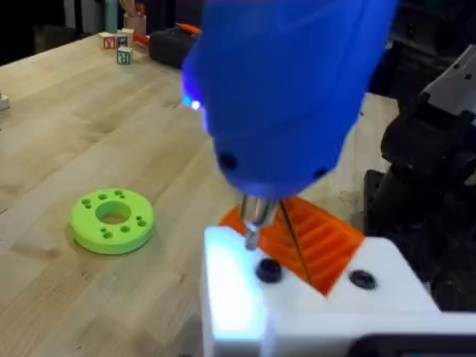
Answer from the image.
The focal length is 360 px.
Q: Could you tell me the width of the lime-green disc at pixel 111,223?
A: 8.5 cm.
